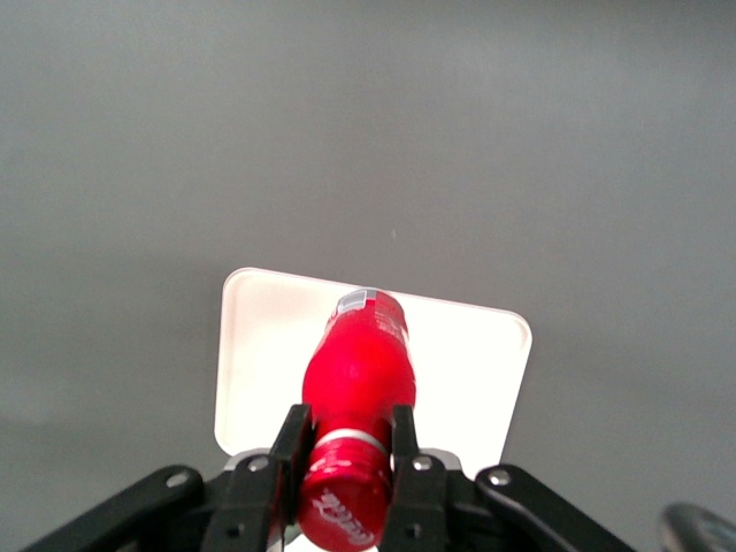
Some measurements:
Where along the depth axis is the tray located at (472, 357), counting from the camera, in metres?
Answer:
Around 0.471m.
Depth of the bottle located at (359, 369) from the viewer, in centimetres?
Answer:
Around 16.3cm.
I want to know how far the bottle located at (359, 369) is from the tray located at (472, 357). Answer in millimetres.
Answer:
Around 331mm.
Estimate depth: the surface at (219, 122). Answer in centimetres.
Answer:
Around 42.6cm.
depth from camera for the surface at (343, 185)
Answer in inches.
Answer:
Around 17.1in.
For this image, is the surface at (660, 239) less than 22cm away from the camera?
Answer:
No.
